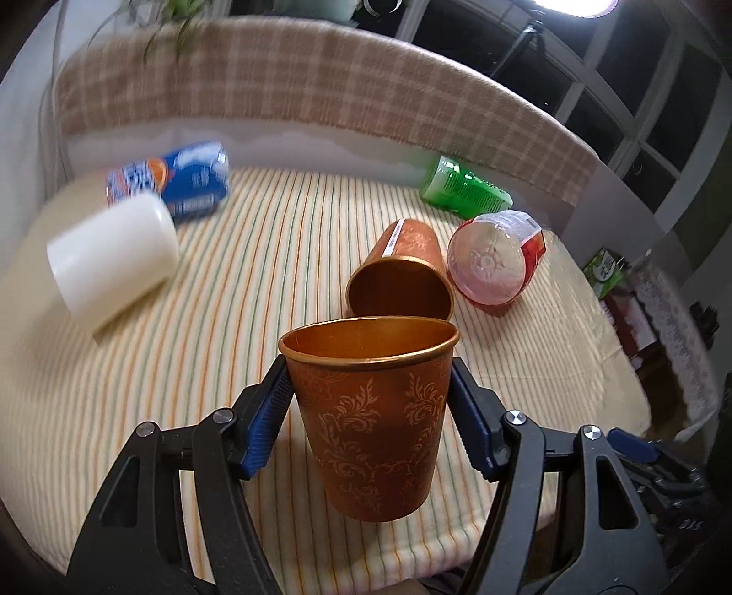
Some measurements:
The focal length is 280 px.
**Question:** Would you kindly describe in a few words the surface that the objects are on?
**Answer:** A striped cloth-covered table

**Question:** At what distance from the camera does point 145,365 appear? [centimetres] A rough figure will do.
**Answer:** 14 cm.

**Question:** Could you tell me how far apart the blue snack pack near 182,181 and point 149,200 really are? [centimetres] A rough figure will do.
**Answer:** 6 cm.

**Question:** From where this photo was taken, how far away is the orange patterned paper cup near 373,412? [centimetres] A rough figure will do.
**Answer:** 8 cm.

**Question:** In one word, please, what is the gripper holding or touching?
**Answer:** Cup

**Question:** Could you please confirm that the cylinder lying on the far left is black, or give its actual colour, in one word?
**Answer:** White

**Question:** How far is the orange patterned paper cup near 373,412 away from point 368,153? [centimetres] A rough figure will do.
**Answer:** 35 cm.

